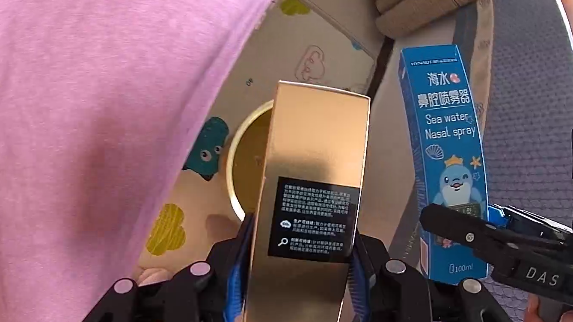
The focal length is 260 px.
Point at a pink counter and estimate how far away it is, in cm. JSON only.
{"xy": [104, 61], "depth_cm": 14.2}
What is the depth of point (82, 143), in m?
0.14
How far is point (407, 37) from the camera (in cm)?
82.1
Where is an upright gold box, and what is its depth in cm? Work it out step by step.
Location: (309, 236)
Opposite edges: (253, 232), (352, 247)
Size in the image = sqrt((352 - 253)**2 + (247 - 232)**2) = 100 px
Actual size ~ 3.5 cm
Distance = focal length * actual size / size in the image = 260 * 3.5 / 100 = 9.1 cm
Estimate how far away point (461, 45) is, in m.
0.54
